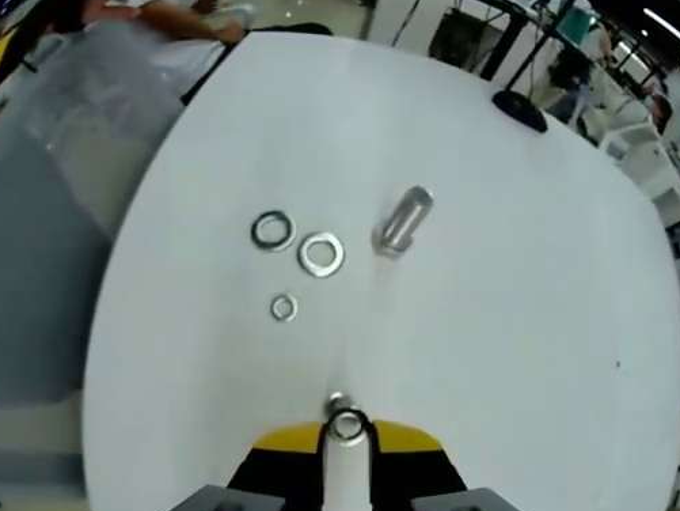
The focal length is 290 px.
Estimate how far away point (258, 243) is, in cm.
21.2
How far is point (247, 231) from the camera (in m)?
0.21
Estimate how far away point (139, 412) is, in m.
0.17
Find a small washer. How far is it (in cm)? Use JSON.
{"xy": [320, 271], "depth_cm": 21.2}
